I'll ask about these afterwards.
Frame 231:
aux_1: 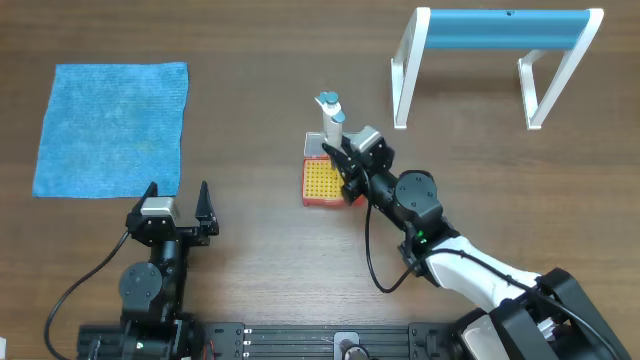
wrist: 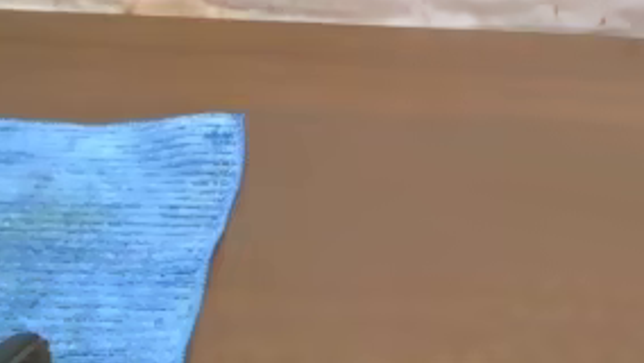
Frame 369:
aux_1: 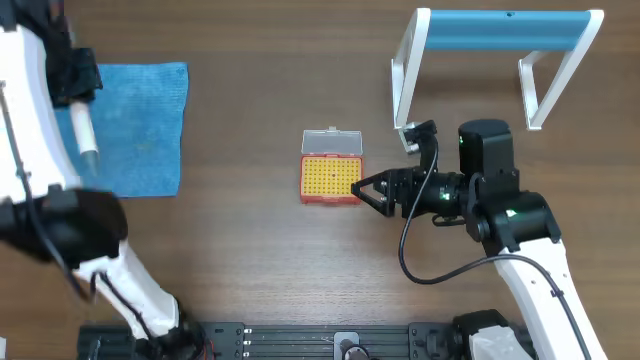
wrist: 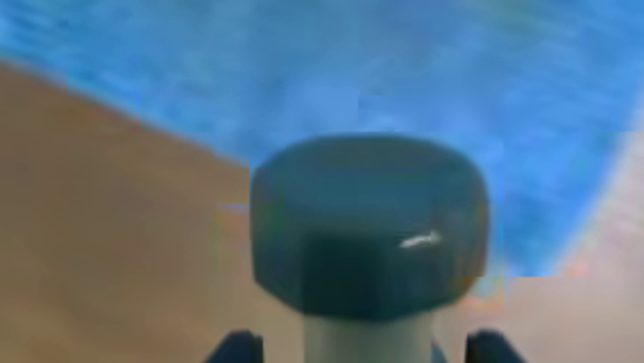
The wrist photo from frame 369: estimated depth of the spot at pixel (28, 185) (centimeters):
36.9
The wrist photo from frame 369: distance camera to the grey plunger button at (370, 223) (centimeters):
6.9
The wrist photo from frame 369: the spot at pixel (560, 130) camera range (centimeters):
31.6
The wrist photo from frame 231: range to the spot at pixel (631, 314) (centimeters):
34.8
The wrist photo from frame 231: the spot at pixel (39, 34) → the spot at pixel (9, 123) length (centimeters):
14.3
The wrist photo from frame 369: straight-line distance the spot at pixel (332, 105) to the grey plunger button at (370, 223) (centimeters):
26.1
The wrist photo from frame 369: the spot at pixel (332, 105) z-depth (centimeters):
32.7
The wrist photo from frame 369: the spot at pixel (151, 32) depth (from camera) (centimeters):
32.8
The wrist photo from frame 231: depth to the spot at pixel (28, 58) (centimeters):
53.8
